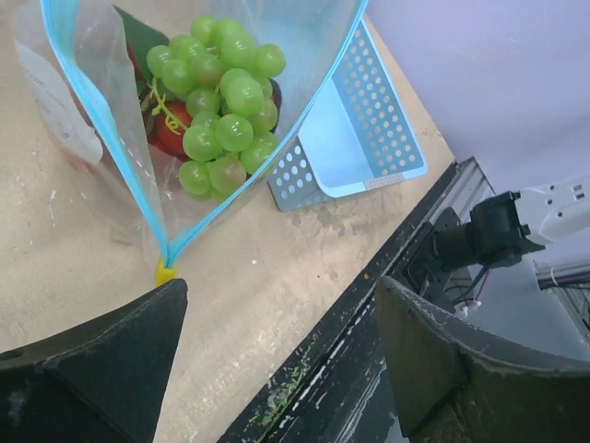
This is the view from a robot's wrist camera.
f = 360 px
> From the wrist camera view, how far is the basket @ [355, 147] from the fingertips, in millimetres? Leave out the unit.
415
